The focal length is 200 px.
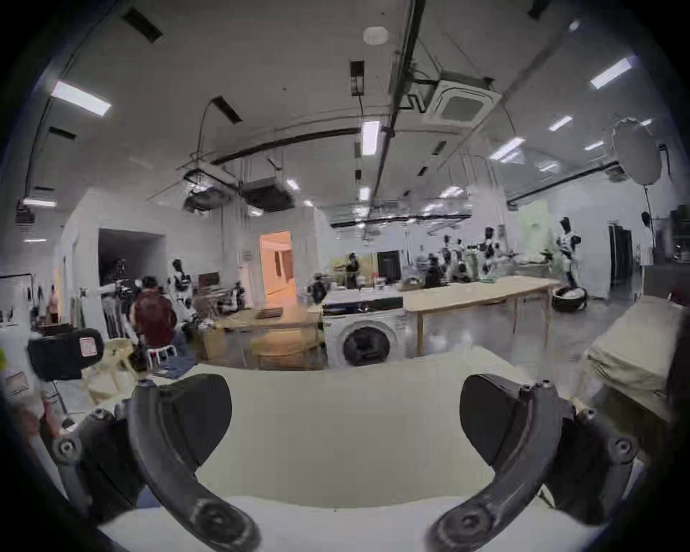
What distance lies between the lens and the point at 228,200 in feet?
17.26

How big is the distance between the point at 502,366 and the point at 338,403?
774 mm

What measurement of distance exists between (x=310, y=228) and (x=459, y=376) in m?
6.19

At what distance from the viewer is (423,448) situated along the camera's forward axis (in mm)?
421

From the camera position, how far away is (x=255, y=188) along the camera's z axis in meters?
4.74

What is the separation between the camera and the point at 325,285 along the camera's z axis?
292.2 centimetres

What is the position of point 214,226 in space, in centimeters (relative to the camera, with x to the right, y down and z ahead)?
(-419.1, -161.4, 560.3)

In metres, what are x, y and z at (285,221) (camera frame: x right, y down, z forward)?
(-1.941, -1.788, 6.387)

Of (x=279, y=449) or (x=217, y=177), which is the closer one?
(x=279, y=449)

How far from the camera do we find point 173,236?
3916 millimetres

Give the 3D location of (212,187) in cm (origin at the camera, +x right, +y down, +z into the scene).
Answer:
(-357.7, -240.6, 442.0)

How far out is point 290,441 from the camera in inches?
19.80

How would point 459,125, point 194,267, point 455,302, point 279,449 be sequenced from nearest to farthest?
point 279,449 → point 455,302 → point 459,125 → point 194,267

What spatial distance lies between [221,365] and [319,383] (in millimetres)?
2058

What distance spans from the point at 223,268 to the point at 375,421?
6.43 metres

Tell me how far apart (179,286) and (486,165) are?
8850 mm

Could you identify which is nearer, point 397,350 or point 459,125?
point 397,350

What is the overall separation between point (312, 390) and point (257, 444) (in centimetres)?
38.0

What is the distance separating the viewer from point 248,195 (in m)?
4.93

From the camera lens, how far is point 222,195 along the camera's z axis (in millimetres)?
4949

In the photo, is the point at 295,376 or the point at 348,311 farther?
the point at 348,311

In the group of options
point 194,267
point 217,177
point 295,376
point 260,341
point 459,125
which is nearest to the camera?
point 295,376

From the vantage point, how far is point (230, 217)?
5607mm
